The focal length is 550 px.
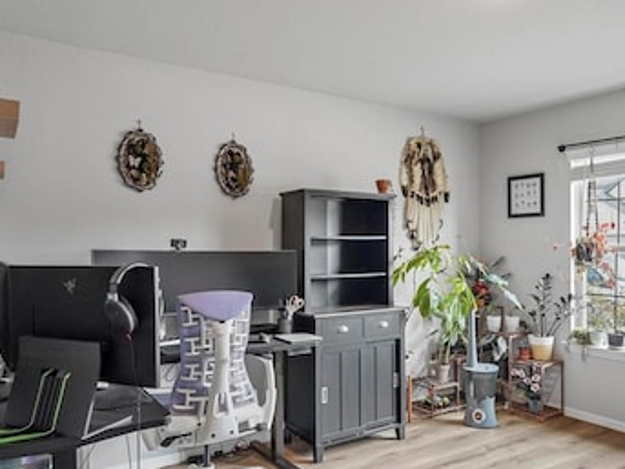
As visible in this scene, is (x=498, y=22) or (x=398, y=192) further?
(x=398, y=192)

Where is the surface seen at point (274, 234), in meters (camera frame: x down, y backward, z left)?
(0.00, -3.81, 0.25)

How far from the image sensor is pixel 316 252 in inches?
157

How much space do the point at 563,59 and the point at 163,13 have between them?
226 centimetres

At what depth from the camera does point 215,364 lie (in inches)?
103

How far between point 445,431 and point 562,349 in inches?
46.9

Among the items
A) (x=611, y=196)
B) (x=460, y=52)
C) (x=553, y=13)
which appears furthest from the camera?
(x=611, y=196)

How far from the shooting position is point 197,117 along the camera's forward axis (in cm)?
354

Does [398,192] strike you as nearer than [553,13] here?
No

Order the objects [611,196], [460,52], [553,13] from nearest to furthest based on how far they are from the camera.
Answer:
[553,13], [460,52], [611,196]

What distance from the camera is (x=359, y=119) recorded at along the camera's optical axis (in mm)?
4207

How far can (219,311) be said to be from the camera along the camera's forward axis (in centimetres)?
264

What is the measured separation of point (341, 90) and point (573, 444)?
9.49 ft

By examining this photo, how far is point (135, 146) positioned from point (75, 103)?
1.26ft

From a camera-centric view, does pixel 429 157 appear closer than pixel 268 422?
No

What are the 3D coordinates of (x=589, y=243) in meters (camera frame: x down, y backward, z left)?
(0.07, -3.89, -2.05)

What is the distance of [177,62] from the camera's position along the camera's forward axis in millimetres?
3419

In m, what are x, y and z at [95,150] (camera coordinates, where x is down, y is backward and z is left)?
(-0.48, -3.23, 1.23)

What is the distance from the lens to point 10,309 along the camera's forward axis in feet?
5.60

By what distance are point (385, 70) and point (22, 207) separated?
2.24 meters

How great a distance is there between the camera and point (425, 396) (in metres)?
4.25

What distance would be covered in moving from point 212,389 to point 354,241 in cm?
182

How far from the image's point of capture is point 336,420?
3474 millimetres
